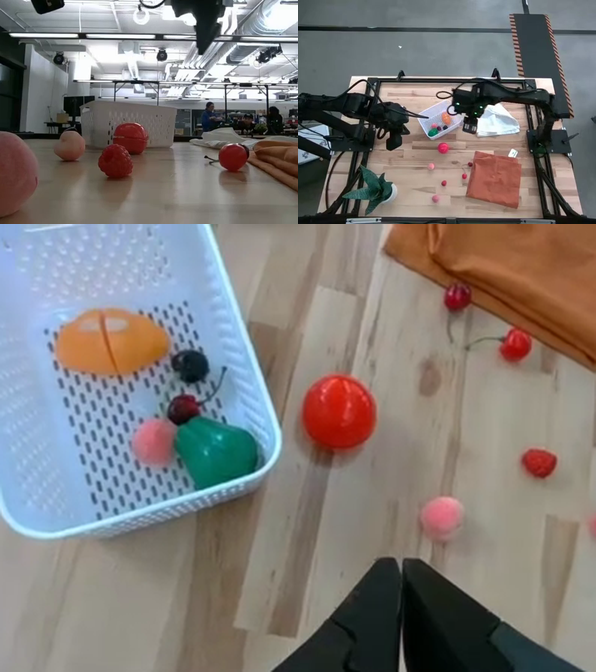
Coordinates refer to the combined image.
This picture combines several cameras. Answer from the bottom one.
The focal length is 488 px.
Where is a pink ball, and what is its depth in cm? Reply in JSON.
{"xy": [152, 438], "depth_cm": 32.4}
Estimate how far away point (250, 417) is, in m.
0.344
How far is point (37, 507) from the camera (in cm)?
27.9
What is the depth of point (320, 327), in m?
0.395
